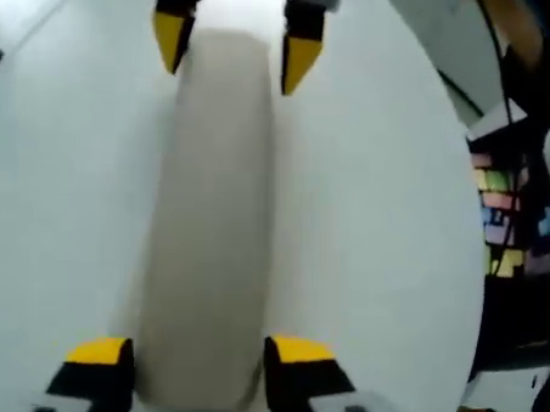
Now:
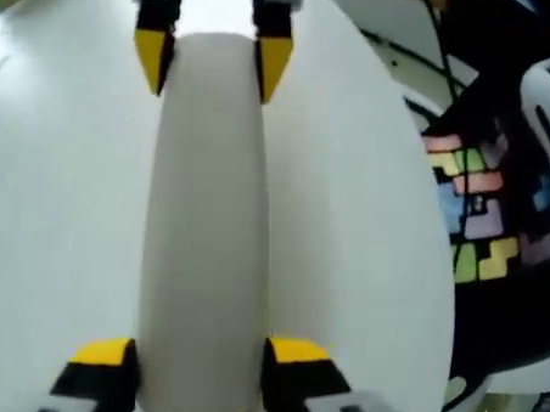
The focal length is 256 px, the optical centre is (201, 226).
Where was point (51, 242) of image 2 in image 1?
hidden
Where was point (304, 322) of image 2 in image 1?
[413, 271]
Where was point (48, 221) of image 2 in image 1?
hidden
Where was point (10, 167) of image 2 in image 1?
[126, 81]
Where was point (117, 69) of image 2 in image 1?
[245, 22]
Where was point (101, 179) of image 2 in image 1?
hidden
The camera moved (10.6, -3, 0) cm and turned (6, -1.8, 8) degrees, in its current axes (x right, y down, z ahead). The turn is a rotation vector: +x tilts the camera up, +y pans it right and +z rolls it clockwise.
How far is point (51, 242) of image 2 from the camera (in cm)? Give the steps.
Match in image 1: hidden, so can't triangulate
Depth by eye ≈ 15.2 cm
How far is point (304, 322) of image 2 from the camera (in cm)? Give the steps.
Match in image 1: (413, 271)
Lens distortion: too large to triangulate
Depth by eye ≈ 13.0 cm
